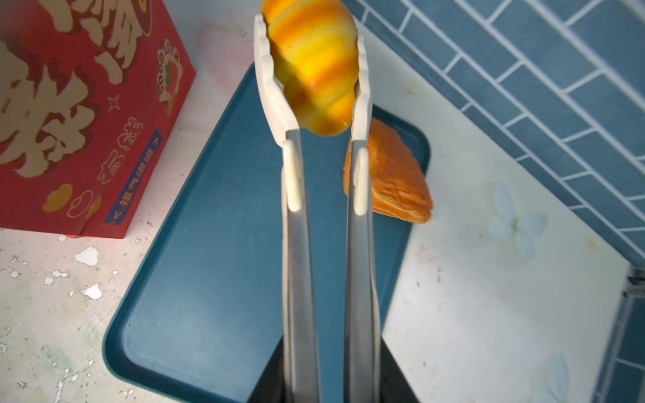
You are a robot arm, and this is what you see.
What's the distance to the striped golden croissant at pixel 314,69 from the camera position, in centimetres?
12.4
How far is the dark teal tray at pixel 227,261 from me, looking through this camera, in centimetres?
25.9
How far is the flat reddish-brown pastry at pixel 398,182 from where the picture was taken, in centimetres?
26.5
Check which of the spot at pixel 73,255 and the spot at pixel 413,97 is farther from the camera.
spot at pixel 413,97
